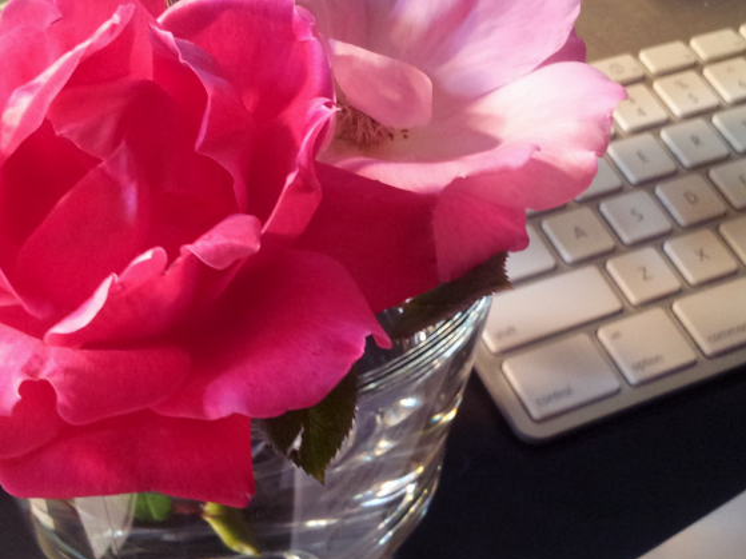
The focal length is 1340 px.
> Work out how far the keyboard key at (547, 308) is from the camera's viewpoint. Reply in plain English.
Measured from the camera, the keyboard key at (547, 308) is 42.4 centimeters away.
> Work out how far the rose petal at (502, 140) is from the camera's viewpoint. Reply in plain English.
Measured from the camera, the rose petal at (502, 140) is 23.9 centimeters away.
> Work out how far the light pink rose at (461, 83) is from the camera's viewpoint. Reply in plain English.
Measured from the camera, the light pink rose at (461, 83) is 24.9 centimeters away.
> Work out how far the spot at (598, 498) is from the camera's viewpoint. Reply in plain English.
Measured from the camera, the spot at (598, 498) is 40.0 centimeters away.
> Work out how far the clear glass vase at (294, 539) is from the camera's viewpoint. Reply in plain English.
Measured from the camera, the clear glass vase at (294, 539) is 32.0 centimeters away.
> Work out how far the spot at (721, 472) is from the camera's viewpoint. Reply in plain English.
Measured from the camera, the spot at (721, 472) is 40.9 centimeters away.
